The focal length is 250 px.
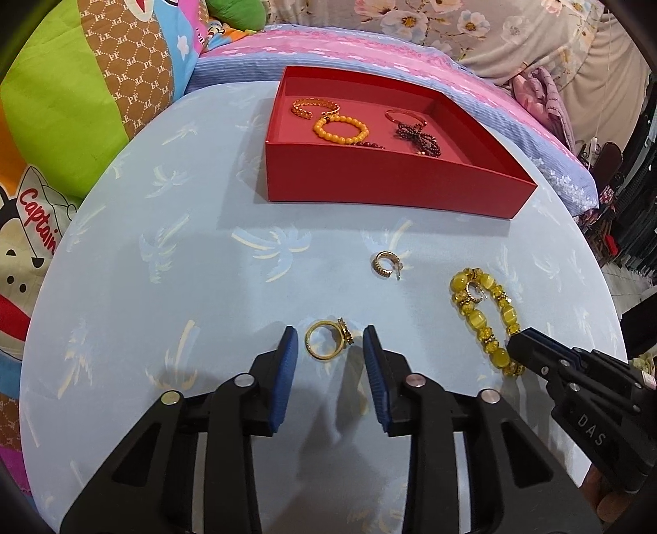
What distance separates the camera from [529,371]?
0.127m

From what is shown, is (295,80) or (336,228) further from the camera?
(295,80)

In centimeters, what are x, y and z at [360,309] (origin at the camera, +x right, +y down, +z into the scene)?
(1.8, 2.4, 14.1)

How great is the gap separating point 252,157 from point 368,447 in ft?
0.760

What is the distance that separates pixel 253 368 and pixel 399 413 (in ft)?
0.179

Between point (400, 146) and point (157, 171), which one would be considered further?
point (400, 146)

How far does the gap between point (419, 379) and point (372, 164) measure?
13.0cm

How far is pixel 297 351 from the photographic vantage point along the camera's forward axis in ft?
0.387

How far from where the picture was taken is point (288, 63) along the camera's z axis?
358 mm

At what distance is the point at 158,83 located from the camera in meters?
0.232

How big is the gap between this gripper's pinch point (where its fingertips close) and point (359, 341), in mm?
17

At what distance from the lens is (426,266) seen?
0.164 meters

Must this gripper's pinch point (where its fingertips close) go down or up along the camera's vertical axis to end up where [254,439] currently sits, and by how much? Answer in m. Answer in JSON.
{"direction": "down", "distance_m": 0.047}

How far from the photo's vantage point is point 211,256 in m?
0.146

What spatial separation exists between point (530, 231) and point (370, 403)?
24.9cm

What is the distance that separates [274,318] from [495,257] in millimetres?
180

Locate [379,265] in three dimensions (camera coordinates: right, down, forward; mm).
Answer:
(32, -1, 156)

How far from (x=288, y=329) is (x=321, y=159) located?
4.02 inches

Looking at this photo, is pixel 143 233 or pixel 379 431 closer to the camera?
pixel 379 431

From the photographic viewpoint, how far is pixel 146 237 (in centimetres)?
14.6

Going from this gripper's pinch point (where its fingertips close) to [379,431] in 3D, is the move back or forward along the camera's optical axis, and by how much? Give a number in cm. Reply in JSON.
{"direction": "back", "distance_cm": 2.6}

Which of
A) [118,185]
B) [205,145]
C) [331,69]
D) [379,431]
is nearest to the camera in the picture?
[379,431]

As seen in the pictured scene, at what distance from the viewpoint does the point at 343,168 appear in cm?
15.5

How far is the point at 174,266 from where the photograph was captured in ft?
0.452

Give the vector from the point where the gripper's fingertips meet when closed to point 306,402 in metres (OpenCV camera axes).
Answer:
(-0.010, 0.031, -0.021)

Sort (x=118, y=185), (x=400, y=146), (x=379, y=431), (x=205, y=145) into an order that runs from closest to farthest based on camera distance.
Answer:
(x=379, y=431), (x=118, y=185), (x=205, y=145), (x=400, y=146)

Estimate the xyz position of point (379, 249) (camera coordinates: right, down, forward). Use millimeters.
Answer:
(34, -11, 166)
